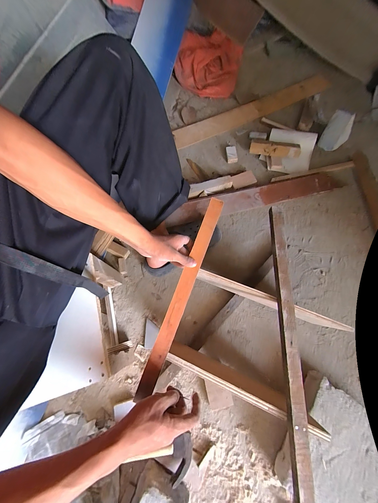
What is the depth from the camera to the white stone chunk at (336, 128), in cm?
77.6
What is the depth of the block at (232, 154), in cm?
82.0
